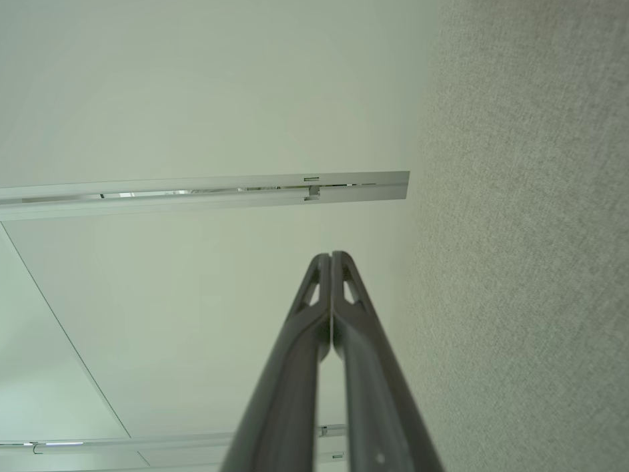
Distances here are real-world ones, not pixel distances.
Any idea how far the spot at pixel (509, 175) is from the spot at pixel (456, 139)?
79 millimetres
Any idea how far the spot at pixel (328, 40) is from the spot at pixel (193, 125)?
325 millimetres
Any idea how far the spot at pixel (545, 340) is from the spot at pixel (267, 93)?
648 millimetres
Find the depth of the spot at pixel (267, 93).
673 millimetres
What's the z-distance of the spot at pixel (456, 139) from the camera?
263 millimetres
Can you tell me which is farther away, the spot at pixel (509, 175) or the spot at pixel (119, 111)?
the spot at pixel (119, 111)
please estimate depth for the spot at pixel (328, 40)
624 millimetres
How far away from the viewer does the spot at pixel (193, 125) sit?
703 millimetres
